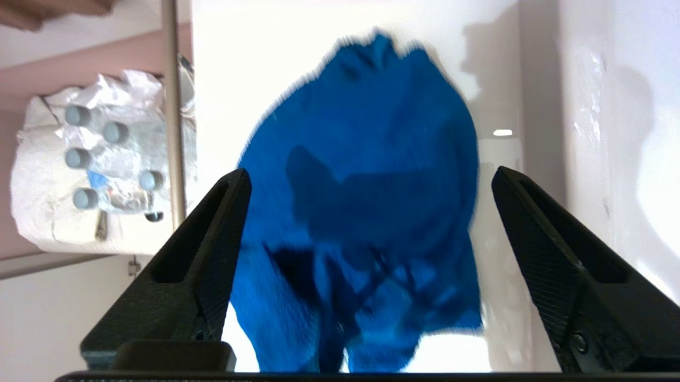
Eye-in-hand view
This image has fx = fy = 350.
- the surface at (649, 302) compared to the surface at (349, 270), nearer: The surface at (649, 302)
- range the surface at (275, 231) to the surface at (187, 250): 8 cm
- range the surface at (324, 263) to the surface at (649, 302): 12 cm
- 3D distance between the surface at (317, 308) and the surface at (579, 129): 14 cm
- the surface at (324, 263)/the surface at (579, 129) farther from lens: The surface at (324, 263)
